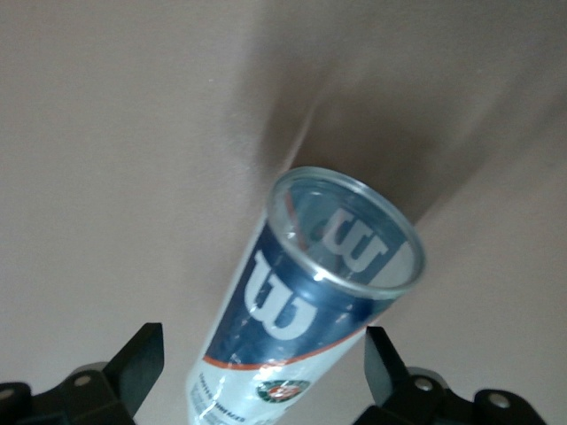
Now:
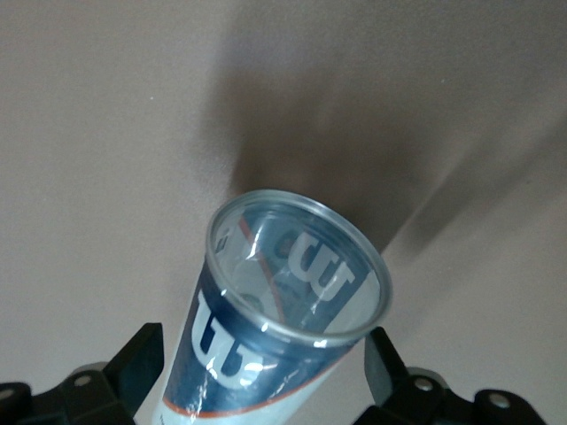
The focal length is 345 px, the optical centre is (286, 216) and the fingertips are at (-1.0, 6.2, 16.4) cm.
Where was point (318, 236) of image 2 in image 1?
[354, 212]
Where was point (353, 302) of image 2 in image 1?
[386, 271]
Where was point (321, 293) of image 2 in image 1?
[352, 265]
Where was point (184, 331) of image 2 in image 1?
[235, 292]
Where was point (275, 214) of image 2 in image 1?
[318, 191]
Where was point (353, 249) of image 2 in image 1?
[387, 223]
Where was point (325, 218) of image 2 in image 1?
[363, 195]
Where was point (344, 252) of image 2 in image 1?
[378, 227]
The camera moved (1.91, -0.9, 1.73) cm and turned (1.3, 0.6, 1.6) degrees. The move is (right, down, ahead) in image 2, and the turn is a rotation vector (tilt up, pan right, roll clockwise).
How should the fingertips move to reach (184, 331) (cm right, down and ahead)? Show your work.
In image 1: (235, 292)
Lens distortion: small
With the camera's turn undone = (235, 292) rotated by (-1.3, -0.6, -1.6) degrees = (233, 302)
Shift in x = 233 - 184 = 49 px
Pixels from centre = 233 - 286 = -53 px
Depth = (focal length * move right - pixels from centre * move ahead) / shift = (345 * 1.91 - (-53) * 1.73) / 49 = (658.95 - (-91.69)) / 49 = 750.64 / 49 = 15.3 cm
Right of the camera = (x - centre x) * depth / focal length = (184 - 286) * 15.3 / 345 = -4.5 cm
Down from the camera = (y - centre y) * depth / focal length = (331 - 216) * 15.3 / 345 = 5.1 cm
Offset = (right, down, depth) - fingertips = (-4.5, 5.1, 15.3) - (-1.0, 6.2, 16.4) = (-3.5, -1.1, -1.1) cm
Would closing now pinch that exact spot? maybe
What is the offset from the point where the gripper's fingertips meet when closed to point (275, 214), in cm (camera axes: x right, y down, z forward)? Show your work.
In image 1: (318, 191)
Lens distortion: small
With the camera's turn undone = (318, 191) rotated by (-1.3, -0.6, -1.6) degrees = (314, 198)
Shift in x = 314 - 275 = 39 px
Pixels from centre = 314 - 286 = 28 px
Depth = (focal length * move right - pixels from centre * move ahead) / shift = (345 * 1.91 - 28 * 1.73) / 39 = (658.95 - 48.44) / 39 = 610.51 / 39 = 15.7 cm
Right of the camera = (x - centre x) * depth / focal length = (275 - 286) * 15.7 / 345 = -0.5 cm
Down from the camera = (y - centre y) * depth / focal length = (214 - 216) * 15.7 / 345 = -0.1 cm
Offset = (right, down, depth) - fingertips = (-0.5, -0.1, 15.7) - (-1.0, 6.2, 16.4) = (0.5, -6.3, -0.7) cm
Would closing now pinch that exact spot? no
